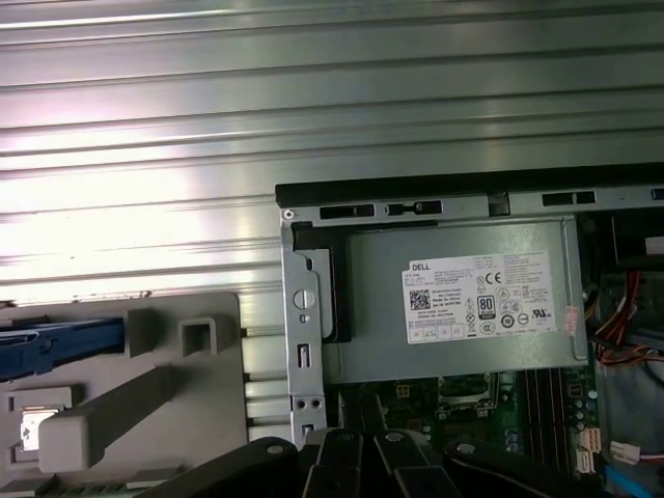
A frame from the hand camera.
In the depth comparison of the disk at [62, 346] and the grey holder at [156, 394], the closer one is the disk.
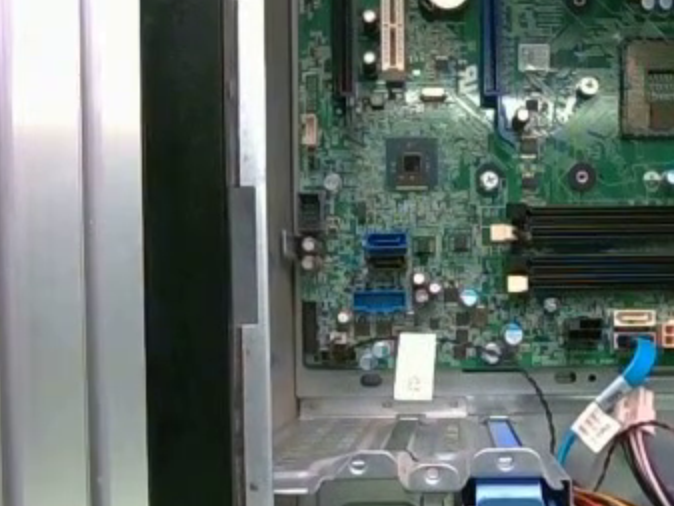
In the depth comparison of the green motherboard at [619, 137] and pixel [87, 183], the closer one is the green motherboard at [619, 137].
